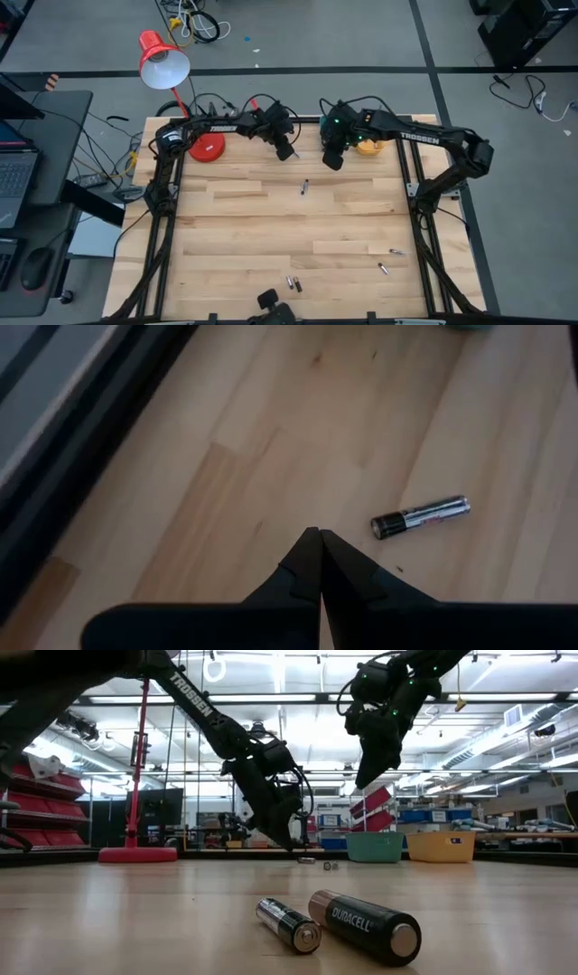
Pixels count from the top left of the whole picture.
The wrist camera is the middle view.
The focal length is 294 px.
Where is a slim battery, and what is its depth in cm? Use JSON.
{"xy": [422, 516], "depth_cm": 12.8}
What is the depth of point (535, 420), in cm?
14.1
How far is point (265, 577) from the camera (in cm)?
12.4
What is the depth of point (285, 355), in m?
0.145
